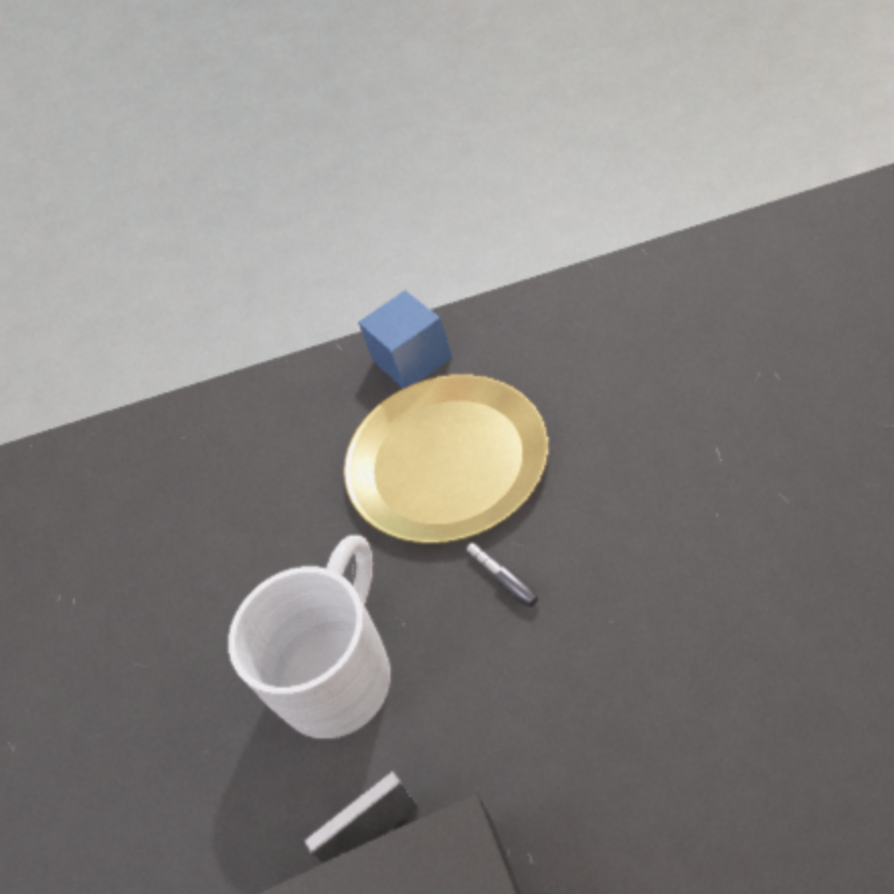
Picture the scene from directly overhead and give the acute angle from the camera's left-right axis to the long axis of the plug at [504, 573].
~49°.

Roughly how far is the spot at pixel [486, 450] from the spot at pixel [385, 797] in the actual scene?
~10.0 inches.

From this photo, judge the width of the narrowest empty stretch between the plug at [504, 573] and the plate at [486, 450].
~0.2 inches.

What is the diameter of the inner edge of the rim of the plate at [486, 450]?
~5.5 inches.

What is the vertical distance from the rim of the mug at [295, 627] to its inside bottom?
~2.7 inches.

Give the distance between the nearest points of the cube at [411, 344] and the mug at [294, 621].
~6.2 inches.

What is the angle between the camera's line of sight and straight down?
~39°.

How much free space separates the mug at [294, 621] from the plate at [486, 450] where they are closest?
~1.3 inches.

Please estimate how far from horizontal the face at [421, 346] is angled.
~89°.

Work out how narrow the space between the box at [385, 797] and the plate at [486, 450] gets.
~6.3 inches.

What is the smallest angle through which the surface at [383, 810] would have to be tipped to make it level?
~89°.

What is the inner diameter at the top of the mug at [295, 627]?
~2.8 inches.

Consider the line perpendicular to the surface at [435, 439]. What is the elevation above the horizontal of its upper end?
~90°.

